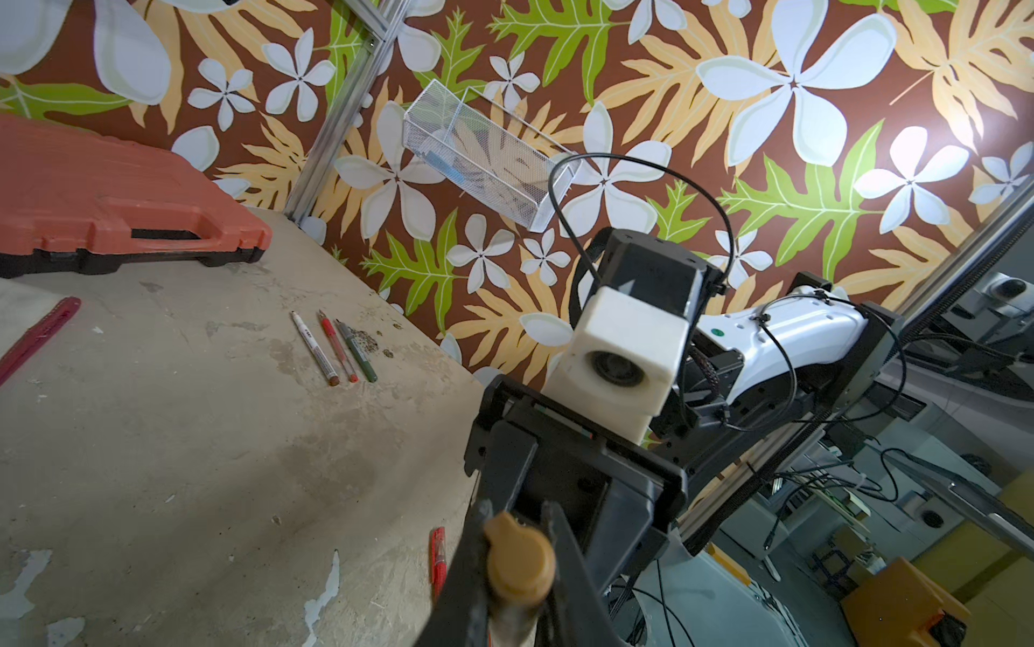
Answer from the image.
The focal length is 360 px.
1. To grasp the brown cap seen at (x=522, y=560), what opening width is needed?
1.3 cm.
2. What distance separates the brown cap seen at (x=522, y=560) from the camera?
6.5 cm.
3. Depth of the dark green pen seen at (x=346, y=331) from the viewer?
53.2 cm.
